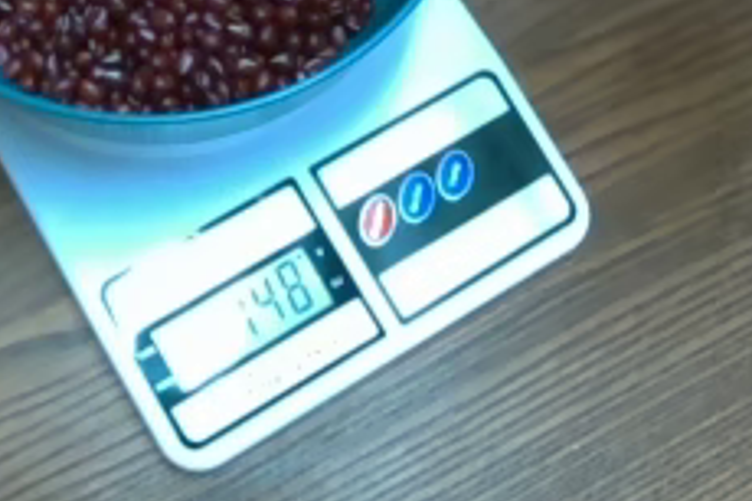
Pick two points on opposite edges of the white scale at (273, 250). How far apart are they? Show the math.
Actual span ≈ 15.2 cm
Edge pixels: (72, 286), (494, 49)
Span in the image = √((494 − 72)² + (286 − 49)²) = 484 px
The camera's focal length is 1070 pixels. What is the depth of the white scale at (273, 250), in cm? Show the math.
Depth = focal length × actual span ÷ span in the image = 1070 × 15.2 ÷ 484 = 33.6 cm
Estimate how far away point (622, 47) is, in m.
0.370
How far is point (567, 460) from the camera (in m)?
0.327
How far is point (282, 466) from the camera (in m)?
0.322
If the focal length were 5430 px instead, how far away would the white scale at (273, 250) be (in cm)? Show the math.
Depth = focal length × actual span ÷ span in the image = 5430 × 15.2 ÷ 484 = 170.5 cm
